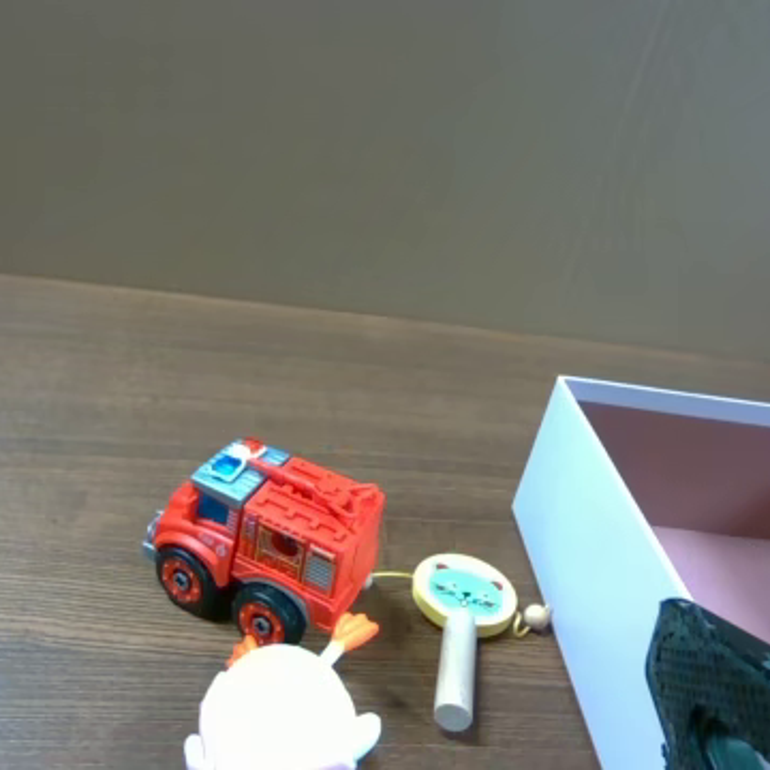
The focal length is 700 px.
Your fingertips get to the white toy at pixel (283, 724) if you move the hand 11 mm left, 123 mm down and 81 mm forward.
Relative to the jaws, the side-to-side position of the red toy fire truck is 23 mm left.
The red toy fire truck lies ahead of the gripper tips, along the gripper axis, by 158 mm.
